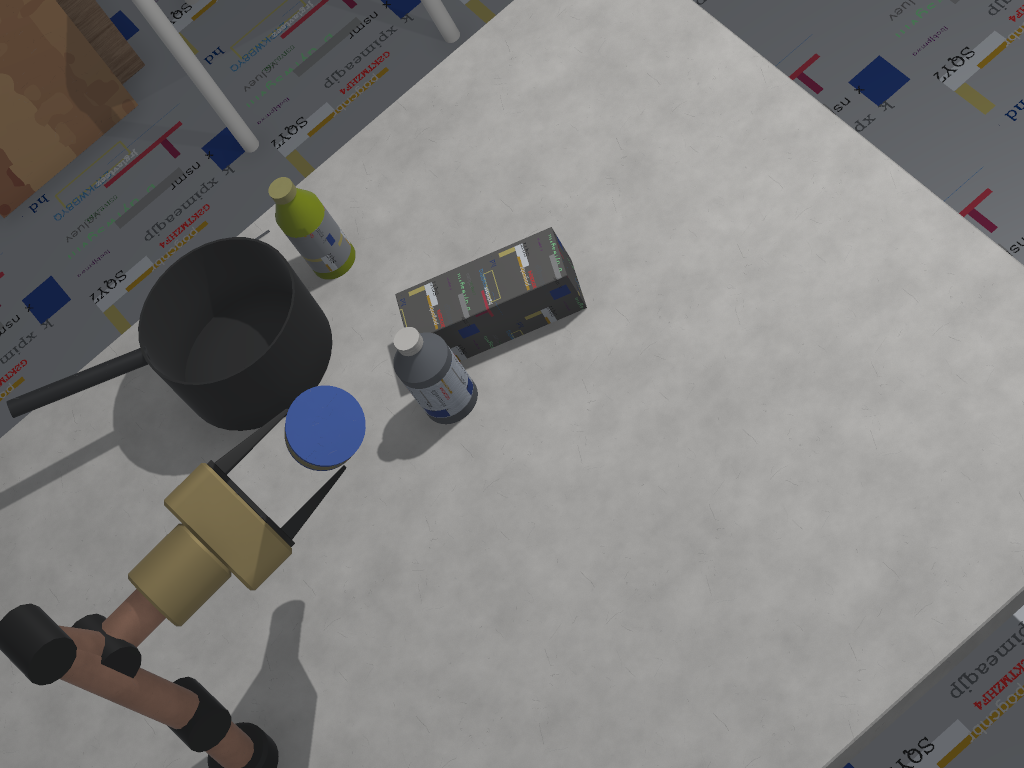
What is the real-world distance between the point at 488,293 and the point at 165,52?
5.599 feet

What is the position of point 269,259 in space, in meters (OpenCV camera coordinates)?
(-0.286, -0.147, 3.003)

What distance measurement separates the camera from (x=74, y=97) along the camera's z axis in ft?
14.005

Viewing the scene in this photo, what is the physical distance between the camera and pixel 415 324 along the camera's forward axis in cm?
288.5

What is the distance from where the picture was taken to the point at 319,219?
297.7 cm

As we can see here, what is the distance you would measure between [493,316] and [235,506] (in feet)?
1.566

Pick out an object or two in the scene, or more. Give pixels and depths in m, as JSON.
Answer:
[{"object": "bottle", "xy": [324, 428], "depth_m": 2.402}]

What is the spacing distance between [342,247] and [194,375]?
0.774 feet

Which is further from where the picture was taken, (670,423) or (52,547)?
(52,547)

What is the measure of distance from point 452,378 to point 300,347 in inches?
8.07

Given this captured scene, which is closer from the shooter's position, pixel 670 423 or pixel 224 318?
pixel 670 423

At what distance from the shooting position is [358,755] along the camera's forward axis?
271.2cm

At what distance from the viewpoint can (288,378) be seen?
293.5 cm

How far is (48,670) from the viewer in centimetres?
241.1

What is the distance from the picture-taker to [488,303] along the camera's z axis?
2.864 metres

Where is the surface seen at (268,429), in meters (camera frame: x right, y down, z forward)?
(-0.243, 0.045, 2.538)

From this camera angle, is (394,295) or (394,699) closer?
(394,699)

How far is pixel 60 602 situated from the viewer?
2.955 meters
